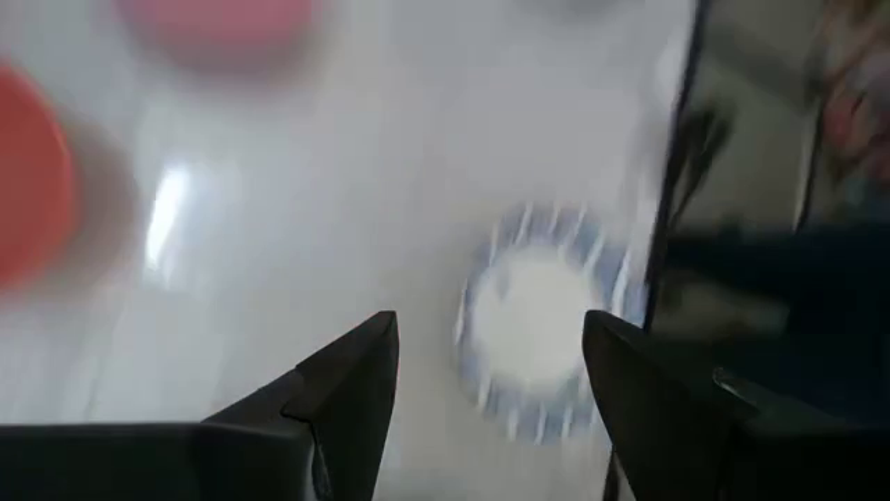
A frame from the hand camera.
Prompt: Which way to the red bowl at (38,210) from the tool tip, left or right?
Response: My answer: left.

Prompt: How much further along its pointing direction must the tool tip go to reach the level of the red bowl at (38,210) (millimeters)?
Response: The red bowl at (38,210) is 148 mm ahead.

